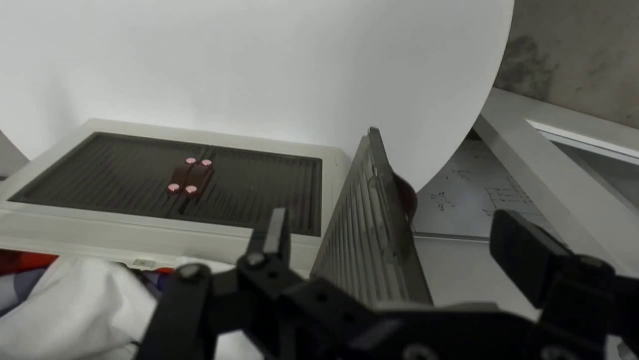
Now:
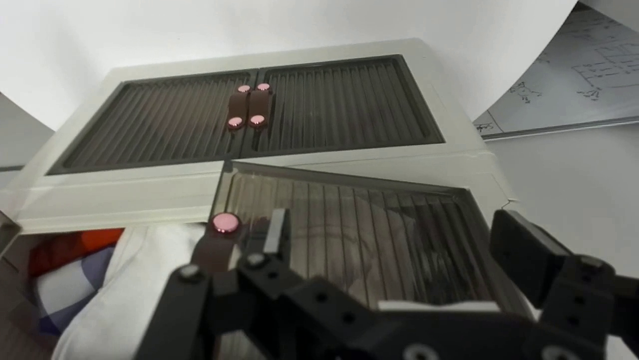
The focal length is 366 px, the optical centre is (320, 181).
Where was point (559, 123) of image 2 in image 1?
[461, 232]
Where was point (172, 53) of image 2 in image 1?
[145, 117]
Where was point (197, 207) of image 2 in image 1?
[122, 250]
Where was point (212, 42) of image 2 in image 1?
[179, 116]
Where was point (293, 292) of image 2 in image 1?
on the gripper
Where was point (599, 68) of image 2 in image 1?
[504, 192]
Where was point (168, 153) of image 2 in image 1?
[113, 202]
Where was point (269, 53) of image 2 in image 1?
[223, 133]
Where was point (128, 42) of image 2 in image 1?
[110, 102]
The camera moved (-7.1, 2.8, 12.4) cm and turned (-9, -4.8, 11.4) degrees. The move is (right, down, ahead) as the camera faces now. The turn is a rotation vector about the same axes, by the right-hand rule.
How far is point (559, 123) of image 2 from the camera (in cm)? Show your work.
Same point in image 1: (461, 232)
Lens distortion: small
Without the rotation = (461, 232) rotated by (9, 4.8, -11.4) degrees = (499, 142)
Parallax in x = 499 - 559 = -60 px
Pixels from centre = 499 - 320 = 179 px
Depth = (focal length · move right - pixels from centre · move ahead) / parallax = (366 · (-7.1) - 179 · 12.4) / (-60) = (-2598.6 - 2219.6) / (-60) = -4818.2 / (-60) = 80.3 cm
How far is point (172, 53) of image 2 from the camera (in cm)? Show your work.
Same point in image 1: (145, 117)
Lens distortion: small
Without the rotation = (145, 117) rotated by (9, 4.8, -11.4) degrees = (162, 93)
Parallax in y = 93 - 53 = 40 px
Pixels from centre = 93 - 181 = -88 px
Depth = (focal length · move down - pixels from centre · move ahead) / parallax = (366 · 2.8 - (-88) · 12.4) / 40 = (1024.8 - (-1091.2)) / 40 = 2116 / 40 = 52.9 cm
